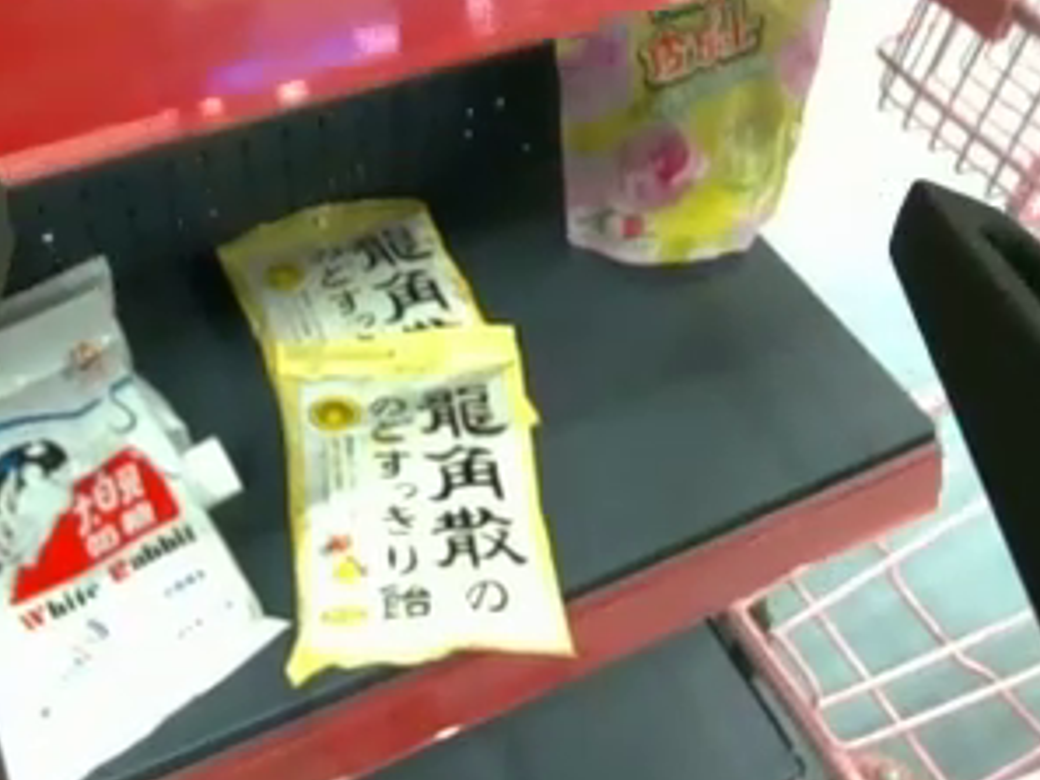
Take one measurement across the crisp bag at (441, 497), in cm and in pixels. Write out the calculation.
Real span ≈ 12.4 cm
Edges: (293, 513), (537, 488)
Apparent span = √((537 - 293)² + (513 - 488)²) = 245 px
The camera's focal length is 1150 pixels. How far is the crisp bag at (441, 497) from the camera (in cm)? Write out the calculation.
Distance = focal length · real span / apparent span = 1150 · 12.4 / 245 = 58.2 cm
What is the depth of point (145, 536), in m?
0.549
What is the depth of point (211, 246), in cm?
71.5
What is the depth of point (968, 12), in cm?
58.3
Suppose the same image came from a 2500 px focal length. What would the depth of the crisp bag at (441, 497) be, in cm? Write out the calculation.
Distance = focal length · real span / apparent span = 2500 · 12.4 / 245 = 126.5 cm
